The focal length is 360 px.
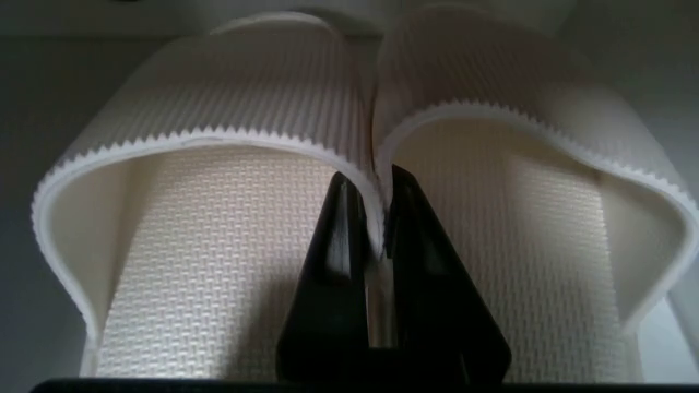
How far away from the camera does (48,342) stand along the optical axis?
0.549ft

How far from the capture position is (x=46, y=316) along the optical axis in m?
0.170
